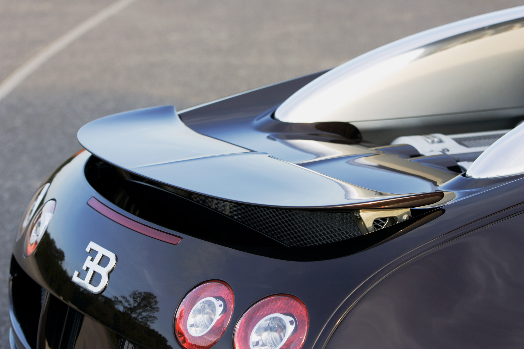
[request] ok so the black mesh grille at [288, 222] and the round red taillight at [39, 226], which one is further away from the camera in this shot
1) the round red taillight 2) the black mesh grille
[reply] 1
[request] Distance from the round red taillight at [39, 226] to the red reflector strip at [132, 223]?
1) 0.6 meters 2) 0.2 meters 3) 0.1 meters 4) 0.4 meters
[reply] 4
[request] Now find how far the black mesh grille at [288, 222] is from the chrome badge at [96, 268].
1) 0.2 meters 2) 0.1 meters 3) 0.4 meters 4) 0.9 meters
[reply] 3
